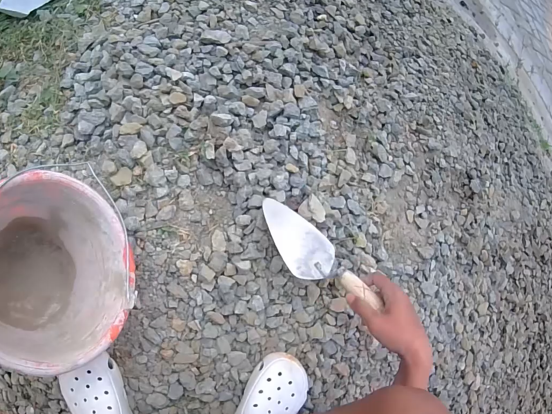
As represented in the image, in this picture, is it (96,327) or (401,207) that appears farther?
(401,207)

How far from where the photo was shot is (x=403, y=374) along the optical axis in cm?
36.6

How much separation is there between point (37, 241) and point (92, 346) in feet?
0.730

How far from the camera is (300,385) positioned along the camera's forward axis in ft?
1.709

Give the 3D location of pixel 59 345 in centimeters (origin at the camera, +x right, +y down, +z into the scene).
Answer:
(-28.3, 17.9, 33.9)

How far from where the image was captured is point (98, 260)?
425mm

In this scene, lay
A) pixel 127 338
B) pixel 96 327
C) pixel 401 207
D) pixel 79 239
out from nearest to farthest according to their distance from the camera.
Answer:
1. pixel 96 327
2. pixel 79 239
3. pixel 127 338
4. pixel 401 207

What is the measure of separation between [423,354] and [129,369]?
474 millimetres

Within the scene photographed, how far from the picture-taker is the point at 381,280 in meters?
0.446

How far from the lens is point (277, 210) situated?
0.559 metres

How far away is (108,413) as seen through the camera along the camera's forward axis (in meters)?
0.384

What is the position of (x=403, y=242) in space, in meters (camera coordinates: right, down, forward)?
(0.286, 0.069, 0.695)

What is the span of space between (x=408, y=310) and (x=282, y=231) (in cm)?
23.9

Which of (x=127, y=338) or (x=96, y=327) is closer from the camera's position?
(x=96, y=327)

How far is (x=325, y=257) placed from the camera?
53.8 centimetres

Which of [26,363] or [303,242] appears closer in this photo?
[26,363]

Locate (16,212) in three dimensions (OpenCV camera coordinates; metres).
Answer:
(-0.364, -0.006, 0.365)

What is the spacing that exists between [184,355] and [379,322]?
0.338 metres

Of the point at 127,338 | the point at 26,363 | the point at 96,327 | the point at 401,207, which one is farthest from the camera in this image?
the point at 401,207

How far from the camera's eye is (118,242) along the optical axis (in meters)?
0.403

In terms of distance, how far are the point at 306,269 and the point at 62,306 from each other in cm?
40.0

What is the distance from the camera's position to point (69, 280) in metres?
0.452

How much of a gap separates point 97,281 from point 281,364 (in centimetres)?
33.5
